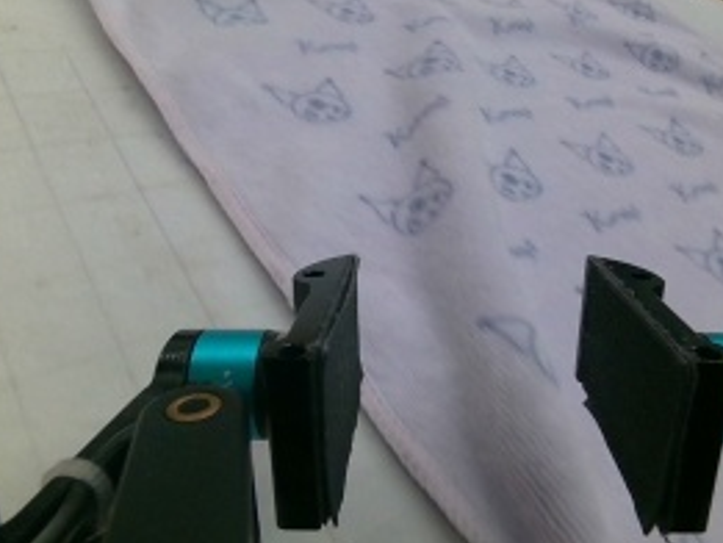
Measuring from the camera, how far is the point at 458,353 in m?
0.149

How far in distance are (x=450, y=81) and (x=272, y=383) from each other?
191mm

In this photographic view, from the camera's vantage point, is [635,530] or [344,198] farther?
[344,198]

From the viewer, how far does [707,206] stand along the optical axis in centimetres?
23.0

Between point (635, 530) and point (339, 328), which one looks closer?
point (339, 328)

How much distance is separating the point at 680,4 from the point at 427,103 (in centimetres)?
31.9

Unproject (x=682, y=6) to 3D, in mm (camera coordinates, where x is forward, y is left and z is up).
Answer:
(420, -235, 194)

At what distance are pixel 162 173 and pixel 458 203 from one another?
0.281 ft

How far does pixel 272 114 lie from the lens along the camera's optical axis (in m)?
0.203

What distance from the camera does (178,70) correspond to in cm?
20.9

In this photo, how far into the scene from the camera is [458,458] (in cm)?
12.9

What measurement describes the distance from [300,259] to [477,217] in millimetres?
56

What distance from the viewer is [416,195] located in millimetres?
187

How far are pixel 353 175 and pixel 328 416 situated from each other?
0.125m

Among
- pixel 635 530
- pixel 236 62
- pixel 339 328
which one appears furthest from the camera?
pixel 236 62

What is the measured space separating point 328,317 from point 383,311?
0.075 meters

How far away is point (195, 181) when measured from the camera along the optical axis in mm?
173

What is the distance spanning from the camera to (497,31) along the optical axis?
0.292 metres

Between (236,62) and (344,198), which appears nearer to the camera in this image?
(344,198)

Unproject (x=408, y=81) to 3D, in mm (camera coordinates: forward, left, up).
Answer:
(233, -19, 74)

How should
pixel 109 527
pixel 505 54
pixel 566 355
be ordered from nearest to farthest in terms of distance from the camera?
pixel 109 527, pixel 566 355, pixel 505 54

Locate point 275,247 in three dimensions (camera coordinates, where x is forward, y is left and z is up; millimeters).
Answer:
(161, 22, 6)

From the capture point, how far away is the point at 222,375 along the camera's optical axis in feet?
0.255
